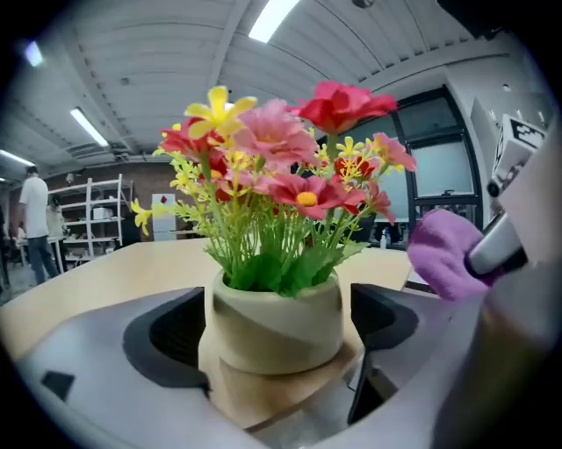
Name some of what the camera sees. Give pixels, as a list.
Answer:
- flower pot (277,329)

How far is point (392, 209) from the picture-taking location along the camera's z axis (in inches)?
68.62

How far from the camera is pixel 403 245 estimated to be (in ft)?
5.37
